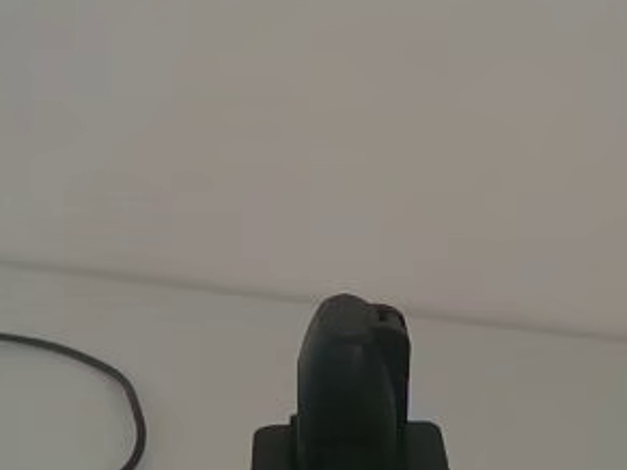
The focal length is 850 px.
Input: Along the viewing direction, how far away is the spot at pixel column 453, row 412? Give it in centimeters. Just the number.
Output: 41.2
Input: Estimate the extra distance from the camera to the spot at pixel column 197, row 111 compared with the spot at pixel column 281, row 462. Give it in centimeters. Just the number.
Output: 39.9
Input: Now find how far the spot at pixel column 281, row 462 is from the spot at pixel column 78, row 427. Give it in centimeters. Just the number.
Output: 25.9
